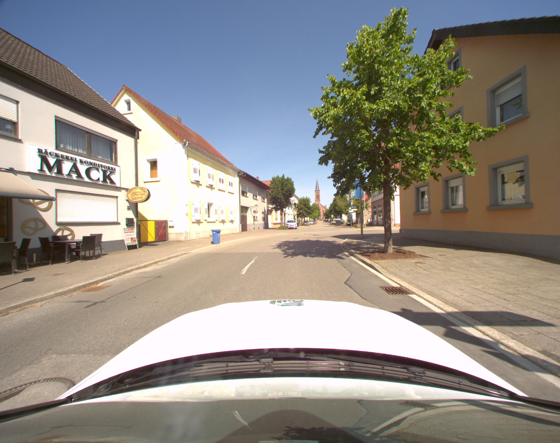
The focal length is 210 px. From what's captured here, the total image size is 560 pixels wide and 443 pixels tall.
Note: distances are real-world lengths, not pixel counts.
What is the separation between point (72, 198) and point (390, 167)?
489 inches

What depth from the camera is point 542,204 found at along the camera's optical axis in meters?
6.27

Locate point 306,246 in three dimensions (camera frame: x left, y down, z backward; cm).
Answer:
(-129, 144, -1179)

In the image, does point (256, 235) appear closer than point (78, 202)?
No

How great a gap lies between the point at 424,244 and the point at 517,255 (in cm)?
334

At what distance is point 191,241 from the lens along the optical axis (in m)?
14.8

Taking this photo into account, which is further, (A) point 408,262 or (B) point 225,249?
(B) point 225,249

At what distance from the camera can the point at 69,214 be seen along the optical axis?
848 cm

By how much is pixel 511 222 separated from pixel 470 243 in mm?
1758

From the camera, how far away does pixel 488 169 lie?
25.8ft

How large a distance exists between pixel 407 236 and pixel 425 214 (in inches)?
83.7

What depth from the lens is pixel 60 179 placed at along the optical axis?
816 centimetres

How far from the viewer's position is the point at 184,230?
50.0ft

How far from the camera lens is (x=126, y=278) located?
5835 mm

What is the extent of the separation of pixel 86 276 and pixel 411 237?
14.7 m

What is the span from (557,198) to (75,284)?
12.9 m

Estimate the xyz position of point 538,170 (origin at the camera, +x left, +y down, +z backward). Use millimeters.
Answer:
(-7705, -1475, -6351)

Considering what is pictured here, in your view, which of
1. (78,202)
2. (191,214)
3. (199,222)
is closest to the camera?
(78,202)

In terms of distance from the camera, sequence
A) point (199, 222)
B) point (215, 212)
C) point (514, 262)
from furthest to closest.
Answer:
point (215, 212) > point (199, 222) > point (514, 262)

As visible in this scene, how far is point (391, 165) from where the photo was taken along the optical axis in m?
7.68

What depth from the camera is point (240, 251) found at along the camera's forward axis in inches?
415

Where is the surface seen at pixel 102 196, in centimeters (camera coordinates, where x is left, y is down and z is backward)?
(842, -109, -975)

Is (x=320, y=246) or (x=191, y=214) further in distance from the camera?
(x=191, y=214)
